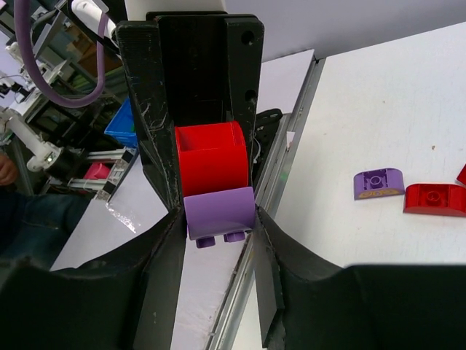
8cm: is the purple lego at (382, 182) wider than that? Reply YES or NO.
NO

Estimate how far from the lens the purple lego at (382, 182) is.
Estimated at 382mm.

